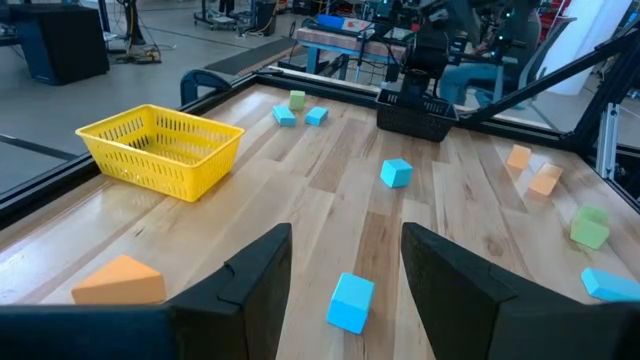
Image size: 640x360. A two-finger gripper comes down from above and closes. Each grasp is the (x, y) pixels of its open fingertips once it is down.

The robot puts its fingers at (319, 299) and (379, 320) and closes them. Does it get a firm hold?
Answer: Yes

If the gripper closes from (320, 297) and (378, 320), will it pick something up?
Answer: Yes

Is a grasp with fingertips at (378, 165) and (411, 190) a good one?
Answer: Yes

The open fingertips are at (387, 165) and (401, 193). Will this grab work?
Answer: Yes

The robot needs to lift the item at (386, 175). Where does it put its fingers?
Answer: [[374, 171], [415, 183]]

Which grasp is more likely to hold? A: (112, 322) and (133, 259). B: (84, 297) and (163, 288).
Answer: A

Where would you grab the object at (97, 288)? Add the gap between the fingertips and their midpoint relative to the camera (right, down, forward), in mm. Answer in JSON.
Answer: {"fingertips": [[62, 300], [181, 285]], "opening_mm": 83, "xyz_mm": [-156, 86, 254]}

